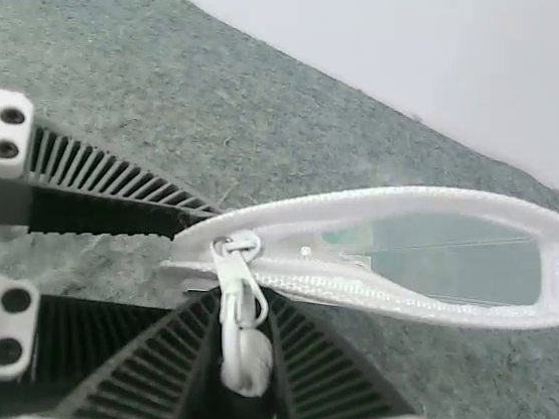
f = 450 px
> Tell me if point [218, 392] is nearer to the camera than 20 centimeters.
Yes
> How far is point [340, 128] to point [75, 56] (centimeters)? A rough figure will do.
29
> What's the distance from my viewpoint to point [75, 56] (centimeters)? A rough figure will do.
46
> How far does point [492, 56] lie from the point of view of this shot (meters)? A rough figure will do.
0.46
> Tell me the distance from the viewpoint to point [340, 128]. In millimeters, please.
494
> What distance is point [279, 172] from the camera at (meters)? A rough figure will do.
0.44
